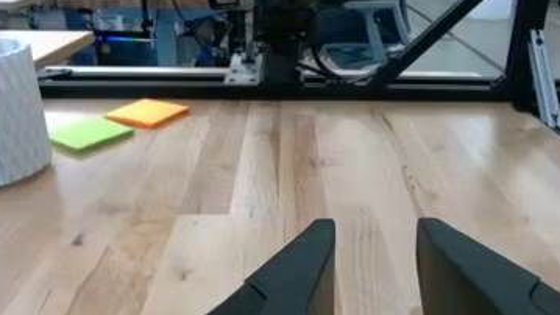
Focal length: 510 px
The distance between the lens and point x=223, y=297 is 35.4 centimetres.
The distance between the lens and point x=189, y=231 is 43.0 centimetres.
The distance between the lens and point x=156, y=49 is 230.3 centimetres.
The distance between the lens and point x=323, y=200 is 47.2 centimetres.
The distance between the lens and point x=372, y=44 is 76.0 centimetres.
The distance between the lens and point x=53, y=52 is 113.6 centimetres.
